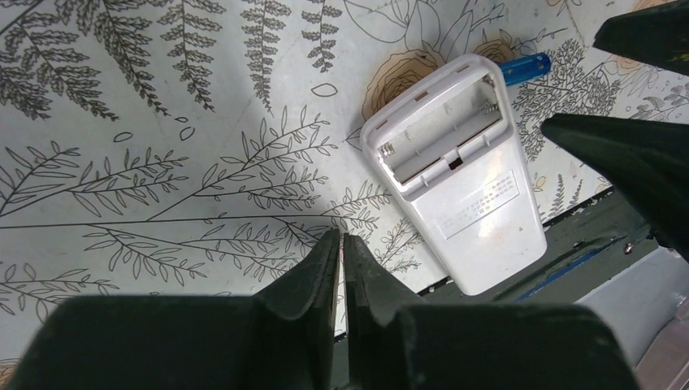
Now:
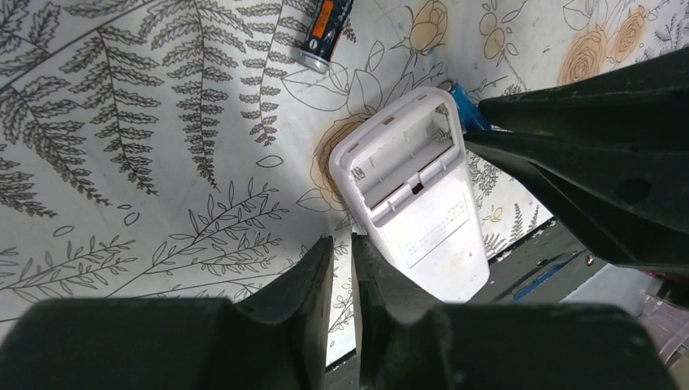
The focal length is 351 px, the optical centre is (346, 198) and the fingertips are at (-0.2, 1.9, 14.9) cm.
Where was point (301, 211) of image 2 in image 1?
[349, 150]
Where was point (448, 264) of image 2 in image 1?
[492, 237]
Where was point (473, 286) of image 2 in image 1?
[523, 259]
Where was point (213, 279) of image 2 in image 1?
[258, 211]
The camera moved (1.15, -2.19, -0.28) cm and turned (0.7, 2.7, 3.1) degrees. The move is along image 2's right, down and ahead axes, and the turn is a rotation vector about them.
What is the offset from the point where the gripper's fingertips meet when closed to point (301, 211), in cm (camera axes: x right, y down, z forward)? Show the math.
Same point in image 1: (349, 150)
Lens distortion: small
Corrected for the turn = (349, 150) rotated by (-0.7, -2.7, -3.1) degrees = (330, 155)
Parallax in y = 155 − 211 = -56 px
Pixels from centre = 155 − 198 = -43 px
Depth = (focal length × move down − pixels from centre × move ahead) / parallax = (351 × (-2.19) − (-43) × (-0.28)) / (-56) = (-768.69 − 12.04) / (-56) = -780.73 / (-56) = 13.9 cm
Right of the camera = (x − centre x) × depth / focal length = (301 − 346) × 13.9 / 351 = -1.8 cm
Down from the camera = (y − centre y) × depth / focal length = (211 − 198) × 13.9 / 351 = 0.5 cm
From the fingertips = (right, down, depth) − fingertips = (-1.8, 0.5, 13.9) − (-0.2, 1.9, 14.9) = (-1.6, -1.4, -1.0) cm
Between the fingers? maybe
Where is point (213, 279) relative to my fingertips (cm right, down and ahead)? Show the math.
Same point in image 1: (258, 211)
Lens distortion: small
Corrected for the turn = (258, 211) rotated by (-0.7, -2.7, -3.1) degrees = (241, 221)
Parallax in y = 221 − 279 = -58 px
Pixels from centre = 221 − 198 = 23 px
Depth = (focal length × move down − pixels from centre × move ahead) / parallax = (351 × (-2.19) − 23 × (-0.28)) / (-58) = (-768.69 − (-6.44)) / (-58) = -762.25 / (-58) = 13.1 cm
Right of the camera = (x − centre x) × depth / focal length = (213 − 346) × 13.1 / 351 = -5.0 cm
Down from the camera = (y − centre y) × depth / focal length = (279 − 198) × 13.1 / 351 = 3.0 cm
From the fingertips = (right, down, depth) − fingertips = (-5.0, 3.0, 13.1) − (-0.2, 1.9, 14.9) = (-4.8, 1.1, -1.8) cm
Between the fingers? maybe
